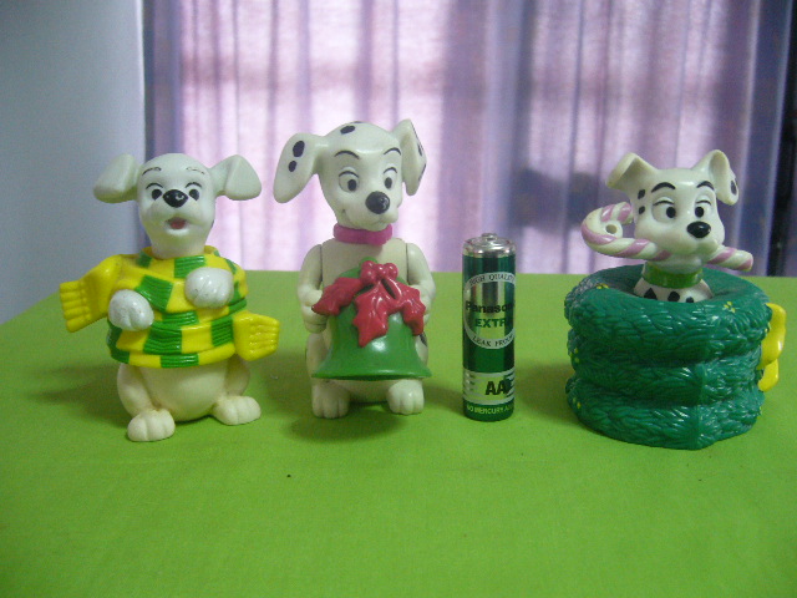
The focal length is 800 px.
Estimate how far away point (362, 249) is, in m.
0.210
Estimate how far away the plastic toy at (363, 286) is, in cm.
23.0
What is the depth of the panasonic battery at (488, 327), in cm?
22.1
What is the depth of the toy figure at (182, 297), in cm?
22.4
